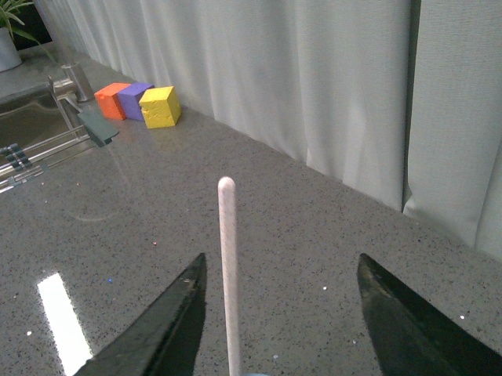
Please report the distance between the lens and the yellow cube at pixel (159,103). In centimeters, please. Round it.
about 61 cm

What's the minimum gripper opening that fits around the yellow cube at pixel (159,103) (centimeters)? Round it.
about 8 cm

